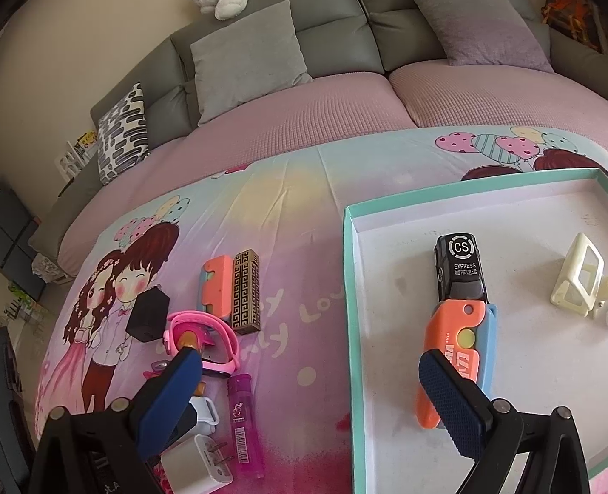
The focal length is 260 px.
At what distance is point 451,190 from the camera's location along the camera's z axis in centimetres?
18.5

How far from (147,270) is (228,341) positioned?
0.209 meters

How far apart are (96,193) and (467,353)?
1.604 metres

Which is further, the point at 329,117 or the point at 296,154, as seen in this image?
the point at 329,117

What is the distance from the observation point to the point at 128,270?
33.5cm

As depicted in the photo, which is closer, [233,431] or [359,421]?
[359,421]

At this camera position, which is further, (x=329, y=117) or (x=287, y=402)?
(x=329, y=117)

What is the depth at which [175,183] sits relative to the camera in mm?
517

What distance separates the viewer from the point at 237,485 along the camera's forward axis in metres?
0.119

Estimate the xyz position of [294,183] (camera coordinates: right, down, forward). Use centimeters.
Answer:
(-1.1, -7.7, 31.2)

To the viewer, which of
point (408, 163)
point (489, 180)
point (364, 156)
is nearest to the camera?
point (489, 180)

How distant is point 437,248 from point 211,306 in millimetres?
188

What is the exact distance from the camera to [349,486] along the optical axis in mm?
102

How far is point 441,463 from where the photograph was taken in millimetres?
93

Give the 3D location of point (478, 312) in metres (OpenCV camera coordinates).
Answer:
(0.089, 0.031, 0.109)

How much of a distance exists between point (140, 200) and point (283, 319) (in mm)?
583

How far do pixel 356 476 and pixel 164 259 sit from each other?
0.325 metres

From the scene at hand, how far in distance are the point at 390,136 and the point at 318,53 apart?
62.0 cm

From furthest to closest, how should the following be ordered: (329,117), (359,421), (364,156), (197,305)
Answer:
(329,117) → (364,156) → (197,305) → (359,421)

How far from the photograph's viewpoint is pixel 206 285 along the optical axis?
233 millimetres

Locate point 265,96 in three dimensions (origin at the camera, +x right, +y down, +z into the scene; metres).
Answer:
(-0.119, -0.464, 0.703)

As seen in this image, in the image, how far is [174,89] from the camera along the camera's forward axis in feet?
2.986

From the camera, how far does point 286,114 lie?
0.525 metres
